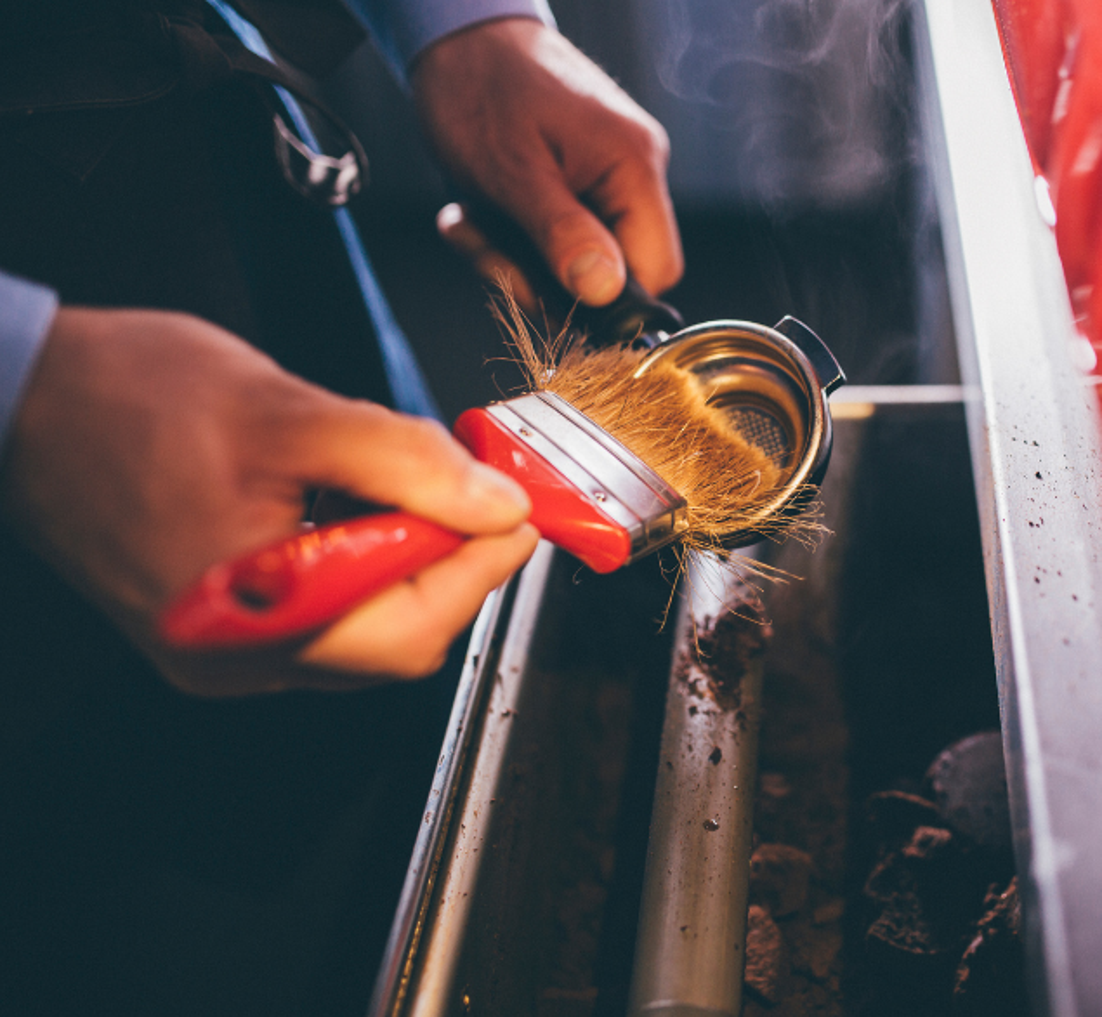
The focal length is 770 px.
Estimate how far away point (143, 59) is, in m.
0.240
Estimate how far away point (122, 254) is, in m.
0.246
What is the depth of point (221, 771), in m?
0.273
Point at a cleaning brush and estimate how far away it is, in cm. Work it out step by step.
Position in the image: (577, 474)
Edge pixels: (160, 625), (842, 375)
Span in pixels = √((842 - 160)² + (625 - 375)²) = 726 px
Real span ≈ 21.0 cm
Distance from the camera = focal length × real span / span in pixels = 770 × 21.0 / 726 = 22.3 cm
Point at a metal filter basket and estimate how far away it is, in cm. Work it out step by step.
Position in the image: (764, 400)
Edge pixels: (726, 321), (813, 497)
Span in pixels = √((813 - 726)² + (497 - 321)²) = 196 px
Real span ≈ 6.5 cm
Distance from the camera = focal length × real span / span in pixels = 770 × 6.5 / 196 = 25.5 cm
